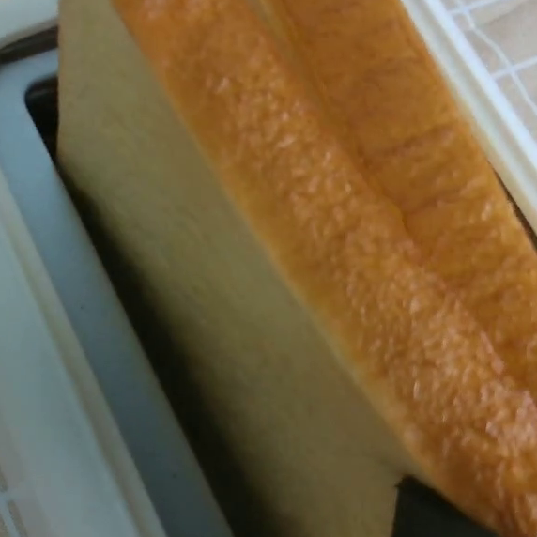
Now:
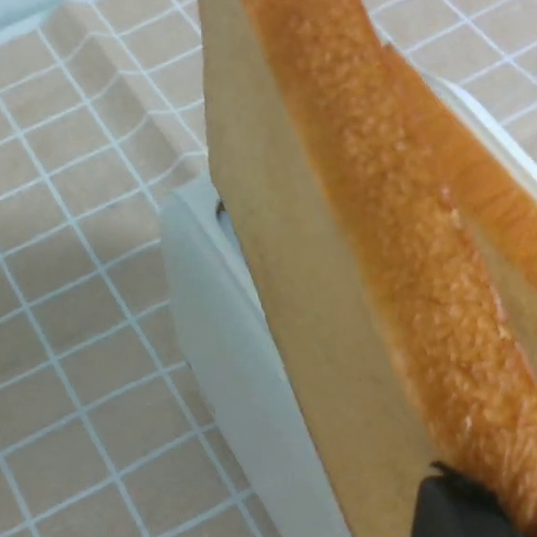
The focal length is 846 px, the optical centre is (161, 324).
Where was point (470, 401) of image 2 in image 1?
moved
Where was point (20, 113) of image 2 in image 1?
out of view
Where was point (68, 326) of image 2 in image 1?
out of view
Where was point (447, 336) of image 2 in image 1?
moved
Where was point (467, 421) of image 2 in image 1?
moved
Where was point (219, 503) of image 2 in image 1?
out of view
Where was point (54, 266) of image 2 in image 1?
out of view
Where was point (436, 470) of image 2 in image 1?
on the gripper
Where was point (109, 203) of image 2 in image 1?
out of view
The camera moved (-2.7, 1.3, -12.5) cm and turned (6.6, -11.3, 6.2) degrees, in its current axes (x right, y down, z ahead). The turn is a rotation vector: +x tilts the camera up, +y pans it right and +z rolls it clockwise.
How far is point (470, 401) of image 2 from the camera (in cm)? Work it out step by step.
Match in image 1: it moved, so can't triangulate
Depth by eye ≈ 10.6 cm
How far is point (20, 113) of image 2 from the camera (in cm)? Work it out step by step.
Match in image 1: out of view, so can't triangulate
Depth by eye ≈ 56.1 cm
